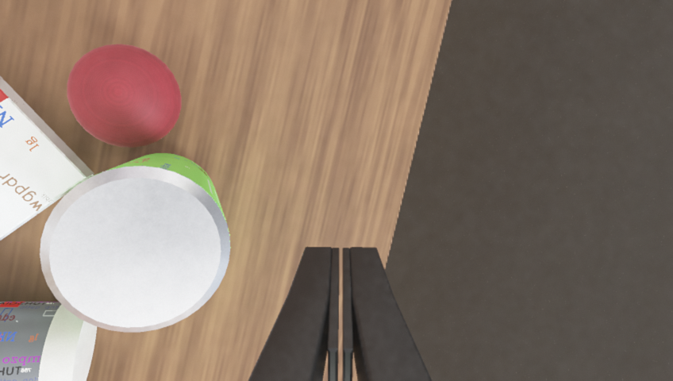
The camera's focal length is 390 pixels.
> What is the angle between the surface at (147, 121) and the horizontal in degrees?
39
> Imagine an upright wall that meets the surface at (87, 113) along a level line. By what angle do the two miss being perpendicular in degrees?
43
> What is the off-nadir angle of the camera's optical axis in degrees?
21
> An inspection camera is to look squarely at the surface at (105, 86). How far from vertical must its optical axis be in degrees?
10
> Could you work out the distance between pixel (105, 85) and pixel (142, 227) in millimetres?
91
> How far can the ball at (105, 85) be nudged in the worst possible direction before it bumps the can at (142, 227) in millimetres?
6
